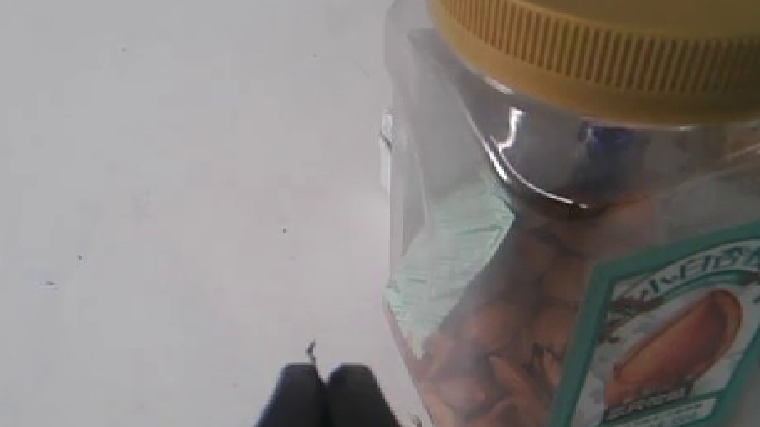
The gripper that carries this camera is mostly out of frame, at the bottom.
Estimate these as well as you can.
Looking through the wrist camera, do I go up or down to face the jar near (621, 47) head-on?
In the gripper's camera frame, the direction toward the jar near (621, 47) is up.
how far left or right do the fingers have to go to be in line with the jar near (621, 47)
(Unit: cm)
I need to move sideways to line up with the jar near (621, 47), and the move is 4.9 centimetres to the right.
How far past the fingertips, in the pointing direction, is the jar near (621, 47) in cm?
The forward offset of the jar near (621, 47) from the gripper's fingertips along the gripper's pointing direction is 3.7 centimetres.
